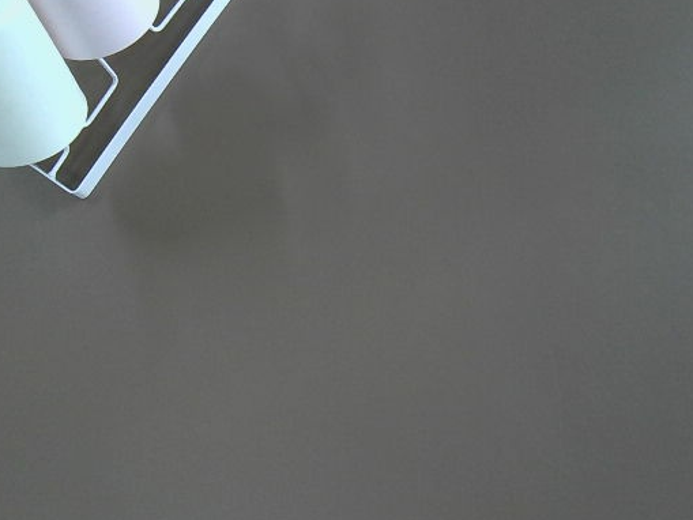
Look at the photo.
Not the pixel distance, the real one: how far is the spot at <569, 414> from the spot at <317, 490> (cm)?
15.7 centimetres.
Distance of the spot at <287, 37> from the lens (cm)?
44.5 centimetres.
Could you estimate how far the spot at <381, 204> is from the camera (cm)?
41.5 centimetres.
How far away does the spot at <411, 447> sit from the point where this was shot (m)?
0.386 metres.
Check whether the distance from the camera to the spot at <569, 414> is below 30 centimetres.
No.
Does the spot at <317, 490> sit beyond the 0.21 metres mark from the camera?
Yes.
